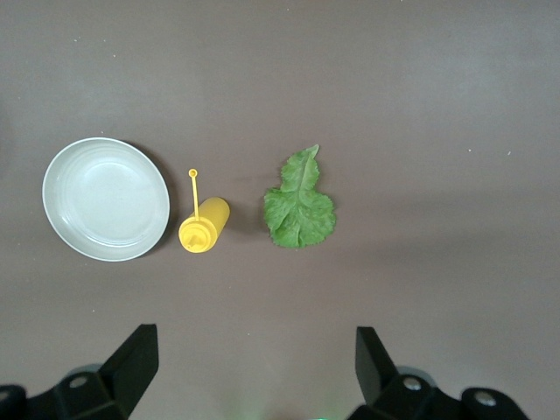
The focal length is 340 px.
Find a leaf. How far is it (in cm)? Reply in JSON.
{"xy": [300, 218], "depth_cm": 54.3}
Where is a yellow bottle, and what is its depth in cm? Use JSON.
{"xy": [201, 229], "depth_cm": 41.1}
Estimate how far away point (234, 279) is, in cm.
58.6
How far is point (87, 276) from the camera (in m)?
0.585
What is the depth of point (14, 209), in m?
0.558
